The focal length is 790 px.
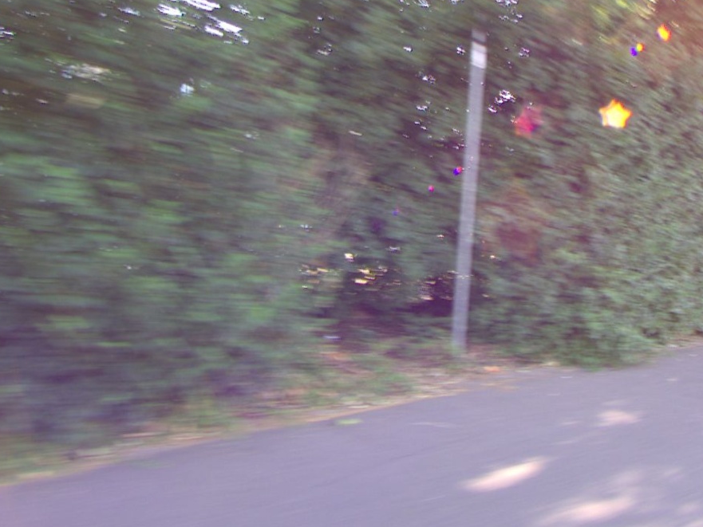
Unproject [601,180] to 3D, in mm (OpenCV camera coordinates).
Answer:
(2531, -813, 8126)

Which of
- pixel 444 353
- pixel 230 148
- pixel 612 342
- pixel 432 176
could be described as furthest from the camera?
pixel 432 176

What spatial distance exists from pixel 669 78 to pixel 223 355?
18.9ft

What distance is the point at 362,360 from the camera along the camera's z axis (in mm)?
6640

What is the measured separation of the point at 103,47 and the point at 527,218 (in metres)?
4.47

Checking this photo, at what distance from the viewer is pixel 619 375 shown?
7.18 metres

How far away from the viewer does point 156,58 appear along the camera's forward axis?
5327mm

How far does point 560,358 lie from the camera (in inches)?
306

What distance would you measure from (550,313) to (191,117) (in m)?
4.28

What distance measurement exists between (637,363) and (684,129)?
290 centimetres

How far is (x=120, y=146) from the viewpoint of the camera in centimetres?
493

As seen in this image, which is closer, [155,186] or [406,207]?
[155,186]

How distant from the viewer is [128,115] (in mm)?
4723

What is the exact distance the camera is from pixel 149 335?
186 inches

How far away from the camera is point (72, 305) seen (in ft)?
14.9

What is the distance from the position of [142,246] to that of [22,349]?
0.90 meters

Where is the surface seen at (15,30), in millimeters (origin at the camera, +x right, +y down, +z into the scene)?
(-1915, -1277, 4416)

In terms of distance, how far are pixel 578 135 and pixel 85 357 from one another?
5.47 meters

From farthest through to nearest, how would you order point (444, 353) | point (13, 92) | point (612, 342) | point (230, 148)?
point (612, 342), point (444, 353), point (230, 148), point (13, 92)

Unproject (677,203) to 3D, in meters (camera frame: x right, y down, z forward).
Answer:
(3.73, -0.67, 9.19)

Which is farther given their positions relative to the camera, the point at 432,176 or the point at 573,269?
the point at 432,176

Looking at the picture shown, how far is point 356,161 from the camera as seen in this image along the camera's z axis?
7.71 m

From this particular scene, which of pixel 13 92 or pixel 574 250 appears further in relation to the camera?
pixel 574 250
